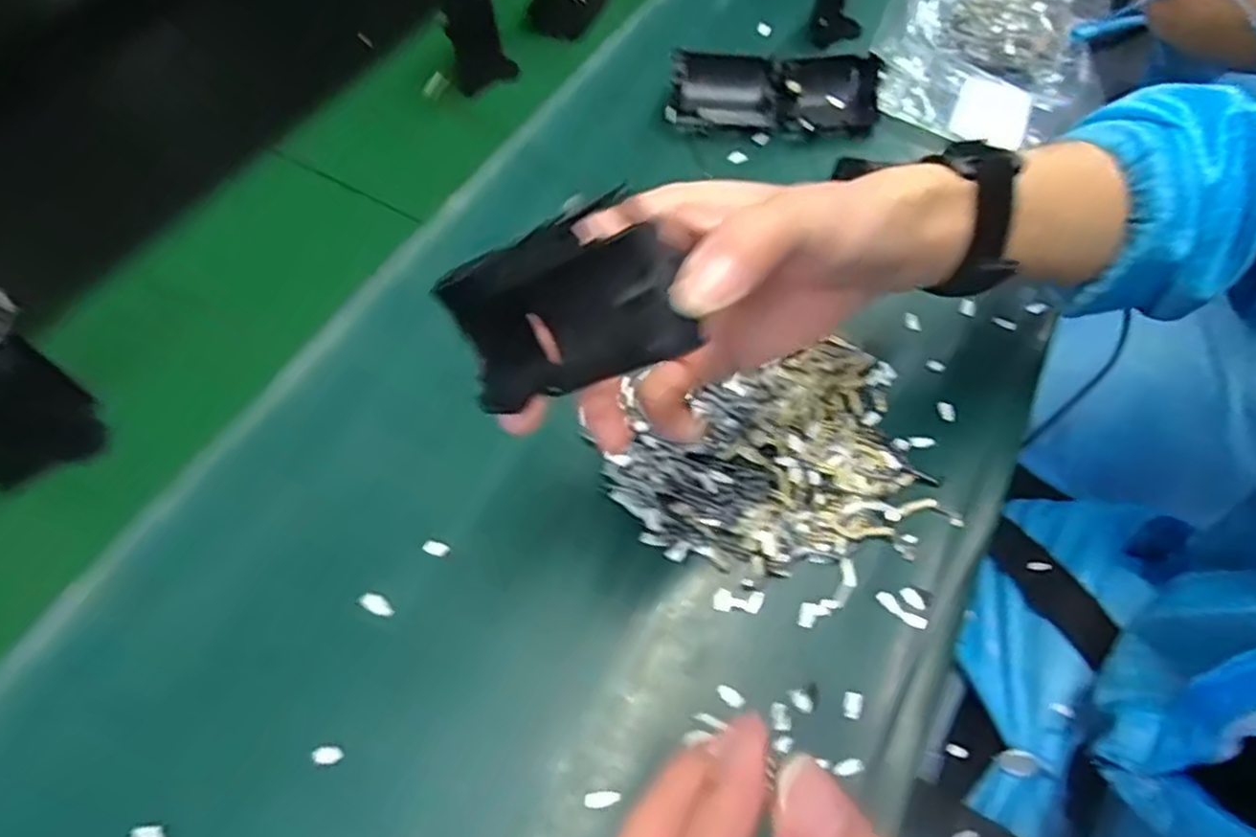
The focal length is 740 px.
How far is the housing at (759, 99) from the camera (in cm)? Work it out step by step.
Opposite edges: (668, 90), (878, 97)
Actual size ~ 14.4 cm
Apparent size = sqrt((878 - 668)**2 + (97 - 90)**2) = 210 px
Distance = focal length * actual size / apparent size = 740 * 14.4 / 210 = 50.7 cm
